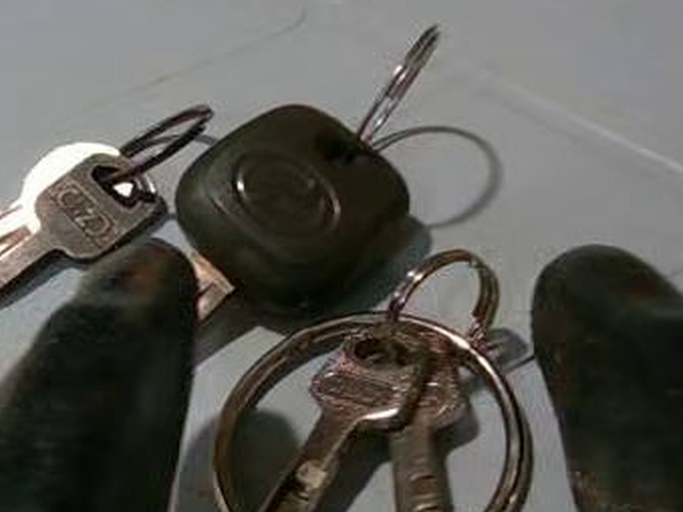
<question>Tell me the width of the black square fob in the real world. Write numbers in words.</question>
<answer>three centimetres</answer>
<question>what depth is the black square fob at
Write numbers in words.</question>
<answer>thirteen centimetres</answer>
